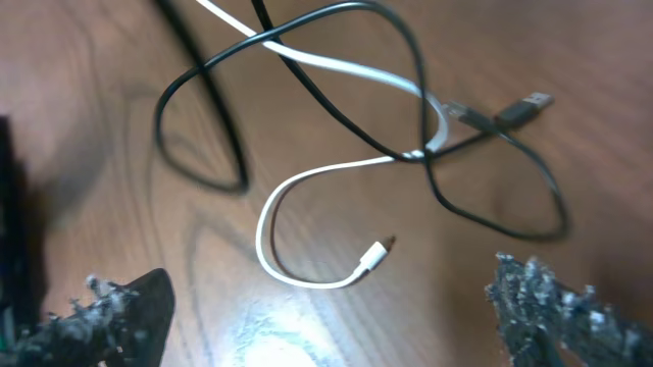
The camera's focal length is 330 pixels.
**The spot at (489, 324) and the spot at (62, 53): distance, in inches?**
The distance is about 23.3 in.

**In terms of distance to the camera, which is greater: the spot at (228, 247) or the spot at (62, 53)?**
The farther one is the spot at (62, 53).

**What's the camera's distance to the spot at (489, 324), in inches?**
7.1 in from the camera.

